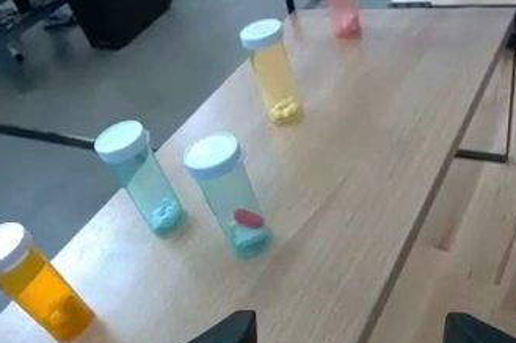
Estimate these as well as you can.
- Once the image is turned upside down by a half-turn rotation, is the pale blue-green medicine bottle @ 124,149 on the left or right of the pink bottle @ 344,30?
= right
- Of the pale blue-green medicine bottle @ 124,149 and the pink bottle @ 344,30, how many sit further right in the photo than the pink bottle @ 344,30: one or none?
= none
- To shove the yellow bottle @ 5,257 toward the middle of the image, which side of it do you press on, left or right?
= left
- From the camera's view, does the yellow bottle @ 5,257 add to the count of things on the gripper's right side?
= no
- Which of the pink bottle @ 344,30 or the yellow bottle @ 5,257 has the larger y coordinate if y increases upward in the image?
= the pink bottle
